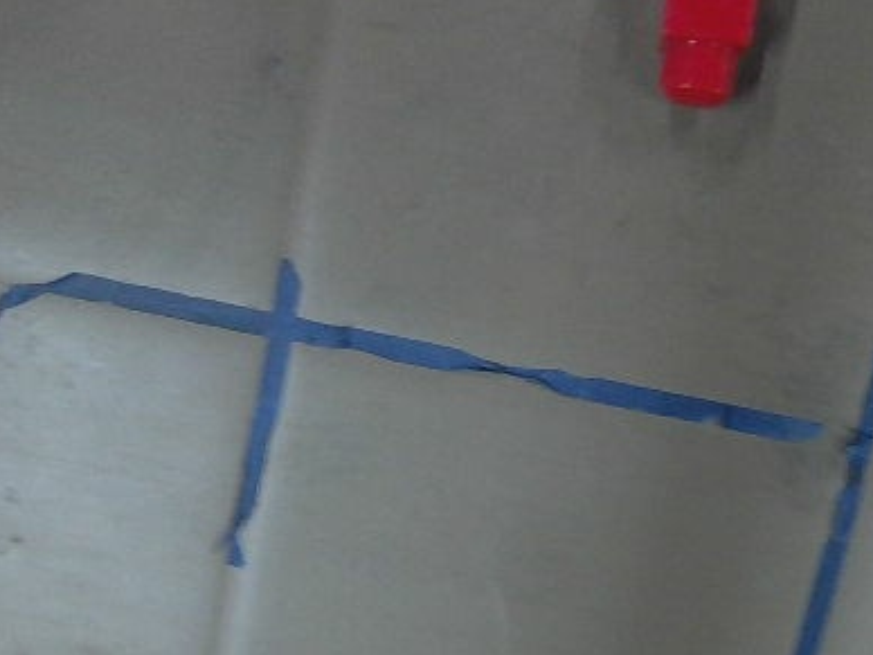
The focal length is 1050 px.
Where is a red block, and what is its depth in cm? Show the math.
Location: (709, 16)
Opposite edges: (664, 12), (754, 22)
Size in pixels = √((754 - 664)² + (22 - 12)²) = 91 px
Physical size ≈ 3.2 cm
Depth = focal length × physical size / size in pixels = 1050 × 3.2 / 91 = 36.9 cm
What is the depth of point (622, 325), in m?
0.417
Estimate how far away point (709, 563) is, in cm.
43.2
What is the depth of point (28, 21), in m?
0.402
